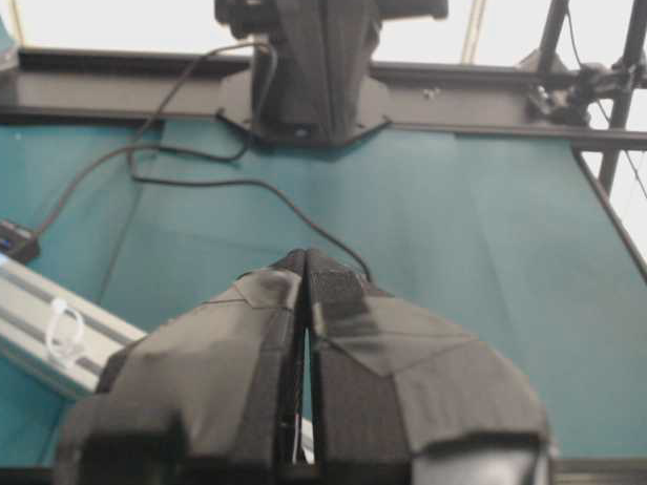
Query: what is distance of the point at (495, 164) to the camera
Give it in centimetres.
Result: 74.1 cm.
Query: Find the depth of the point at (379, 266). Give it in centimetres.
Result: 59.4 cm.
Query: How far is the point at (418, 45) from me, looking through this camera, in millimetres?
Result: 1492 mm.
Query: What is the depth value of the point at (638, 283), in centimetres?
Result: 59.3 cm.
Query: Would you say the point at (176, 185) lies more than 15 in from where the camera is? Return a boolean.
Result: True
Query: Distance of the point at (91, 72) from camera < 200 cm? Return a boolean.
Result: True
